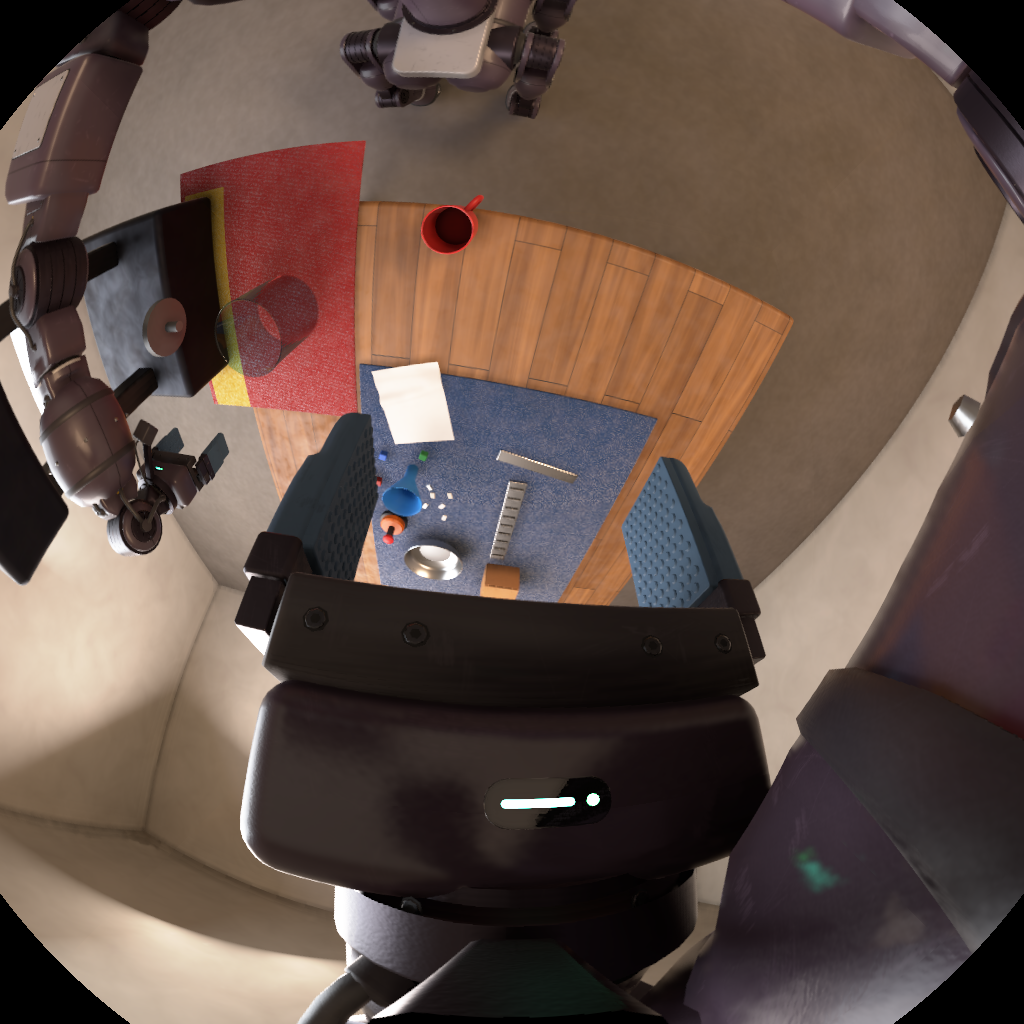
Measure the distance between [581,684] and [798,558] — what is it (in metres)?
3.21

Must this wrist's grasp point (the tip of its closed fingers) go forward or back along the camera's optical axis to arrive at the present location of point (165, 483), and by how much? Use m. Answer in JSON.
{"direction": "forward", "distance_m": 0.231}

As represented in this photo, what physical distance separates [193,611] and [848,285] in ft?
17.62

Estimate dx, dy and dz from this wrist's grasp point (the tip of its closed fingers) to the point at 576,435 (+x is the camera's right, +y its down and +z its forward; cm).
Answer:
(15.8, -17.5, 79.3)

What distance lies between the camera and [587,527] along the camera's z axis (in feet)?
3.85

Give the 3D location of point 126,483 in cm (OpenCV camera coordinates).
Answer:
(-47.3, -3.5, 30.2)

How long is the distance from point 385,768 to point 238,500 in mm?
2940

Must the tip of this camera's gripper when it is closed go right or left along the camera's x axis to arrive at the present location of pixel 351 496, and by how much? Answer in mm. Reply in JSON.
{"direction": "left", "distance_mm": 45}

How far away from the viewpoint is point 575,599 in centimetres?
151.5

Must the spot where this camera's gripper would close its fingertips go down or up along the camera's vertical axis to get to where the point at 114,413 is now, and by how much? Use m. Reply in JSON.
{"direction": "up", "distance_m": 0.102}

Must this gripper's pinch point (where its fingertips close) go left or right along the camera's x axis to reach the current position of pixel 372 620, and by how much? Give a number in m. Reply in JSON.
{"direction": "left", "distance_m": 0.024}

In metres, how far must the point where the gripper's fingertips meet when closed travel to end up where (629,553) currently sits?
0.05

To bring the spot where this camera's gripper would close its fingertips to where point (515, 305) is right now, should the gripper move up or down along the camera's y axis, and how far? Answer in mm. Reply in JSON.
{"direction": "up", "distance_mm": 402}

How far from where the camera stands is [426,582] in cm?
145.1

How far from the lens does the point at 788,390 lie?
150.5 centimetres

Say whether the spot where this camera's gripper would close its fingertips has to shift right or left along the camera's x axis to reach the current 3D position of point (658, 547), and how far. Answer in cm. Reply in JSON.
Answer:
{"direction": "right", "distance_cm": 4.7}

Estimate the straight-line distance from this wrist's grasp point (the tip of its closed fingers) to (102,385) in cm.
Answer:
51.4

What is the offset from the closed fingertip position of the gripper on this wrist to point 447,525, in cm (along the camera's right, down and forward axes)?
(-20.2, 5.5, 106.3)

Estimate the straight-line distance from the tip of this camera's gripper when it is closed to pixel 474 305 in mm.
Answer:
702

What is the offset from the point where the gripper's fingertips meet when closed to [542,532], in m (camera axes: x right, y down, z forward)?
(0.095, 0.076, 1.069)
